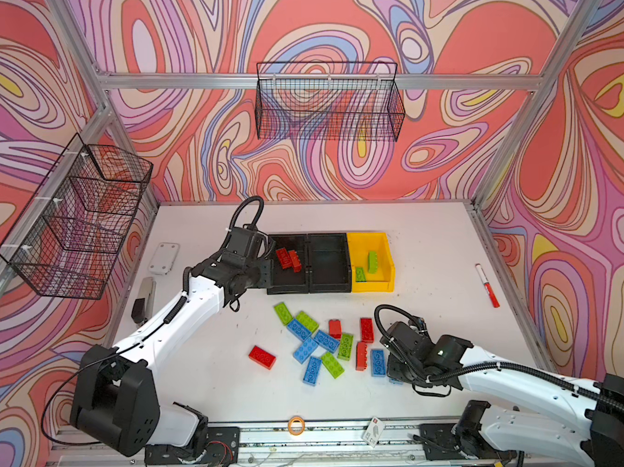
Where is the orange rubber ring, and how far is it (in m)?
(296, 418), 0.771 m
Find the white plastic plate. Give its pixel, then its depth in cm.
(165, 255), 107.3 cm
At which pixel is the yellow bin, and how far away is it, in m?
(360, 249), 1.112 m
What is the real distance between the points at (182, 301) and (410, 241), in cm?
82.3
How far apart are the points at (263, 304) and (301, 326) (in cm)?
13.4
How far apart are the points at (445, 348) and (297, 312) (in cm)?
44.4
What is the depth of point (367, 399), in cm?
81.7
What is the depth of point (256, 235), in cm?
67.4
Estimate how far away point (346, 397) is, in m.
0.819
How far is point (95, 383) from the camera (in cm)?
42.1
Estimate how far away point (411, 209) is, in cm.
125.7
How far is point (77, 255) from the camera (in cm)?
76.4
